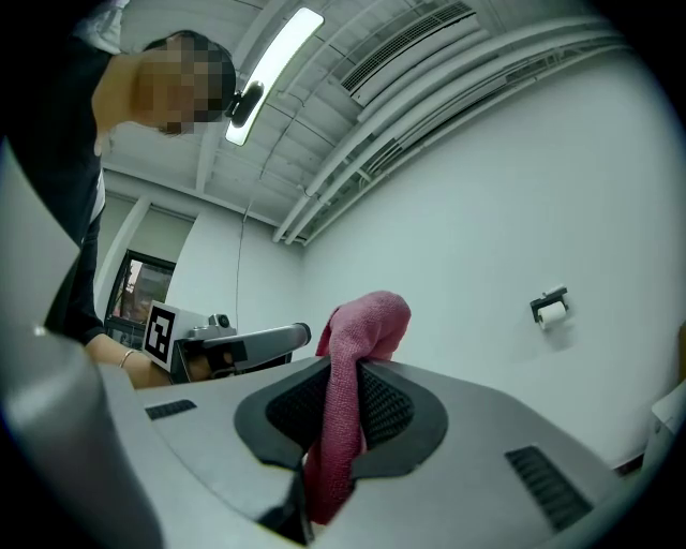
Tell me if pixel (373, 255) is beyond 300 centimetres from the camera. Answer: Nope
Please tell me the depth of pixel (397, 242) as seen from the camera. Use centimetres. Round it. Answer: Roughly 119 centimetres
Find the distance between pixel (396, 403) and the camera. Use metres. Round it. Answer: Roughly 0.06 metres
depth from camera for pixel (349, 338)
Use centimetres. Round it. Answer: Roughly 10 centimetres
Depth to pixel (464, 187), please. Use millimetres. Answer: Roughly 847 millimetres
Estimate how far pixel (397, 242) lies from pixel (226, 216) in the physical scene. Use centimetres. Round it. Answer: Roughly 215 centimetres
